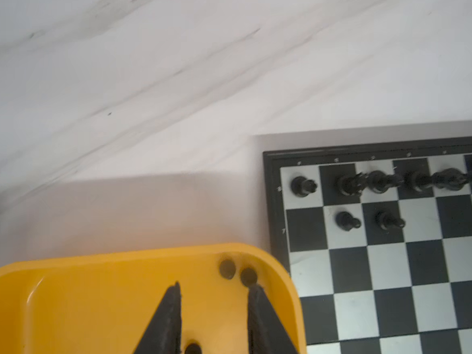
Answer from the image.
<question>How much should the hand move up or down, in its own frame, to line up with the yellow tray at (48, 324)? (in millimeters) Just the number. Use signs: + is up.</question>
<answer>-153</answer>
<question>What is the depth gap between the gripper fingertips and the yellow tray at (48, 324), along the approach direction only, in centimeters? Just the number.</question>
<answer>9.1</answer>
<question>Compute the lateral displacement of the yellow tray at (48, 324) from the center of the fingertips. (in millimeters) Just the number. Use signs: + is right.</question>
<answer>-147</answer>
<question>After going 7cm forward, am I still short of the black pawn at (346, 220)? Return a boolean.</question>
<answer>True</answer>
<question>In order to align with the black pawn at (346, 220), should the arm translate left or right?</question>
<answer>right</answer>
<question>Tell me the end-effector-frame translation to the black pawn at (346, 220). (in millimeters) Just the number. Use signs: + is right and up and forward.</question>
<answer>[118, -74, 125]</answer>
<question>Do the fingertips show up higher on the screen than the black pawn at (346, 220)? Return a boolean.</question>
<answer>False</answer>
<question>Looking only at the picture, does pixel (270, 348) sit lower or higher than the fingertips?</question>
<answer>Lower</answer>
